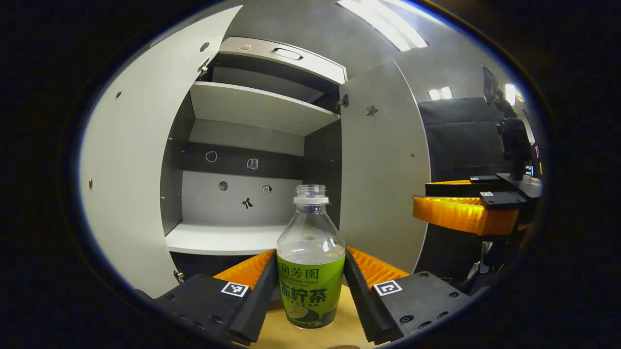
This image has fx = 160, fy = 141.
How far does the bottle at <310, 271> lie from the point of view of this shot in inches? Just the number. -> 3.9
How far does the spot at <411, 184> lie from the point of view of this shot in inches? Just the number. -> 11.0
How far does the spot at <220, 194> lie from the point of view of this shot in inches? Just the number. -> 20.1
